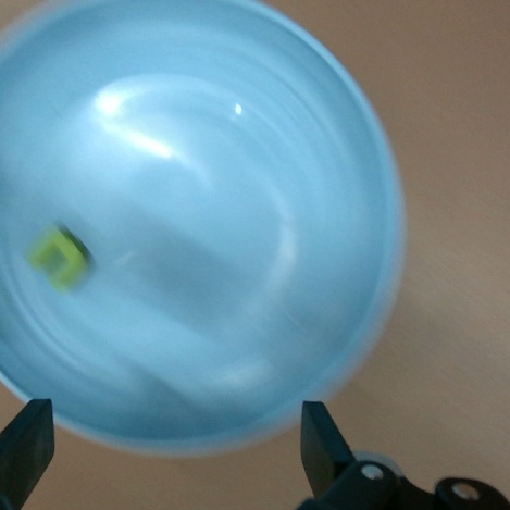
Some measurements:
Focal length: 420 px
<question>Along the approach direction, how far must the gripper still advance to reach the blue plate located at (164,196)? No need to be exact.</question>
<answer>0.04 metres</answer>
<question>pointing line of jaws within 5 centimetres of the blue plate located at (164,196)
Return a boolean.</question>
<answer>false</answer>
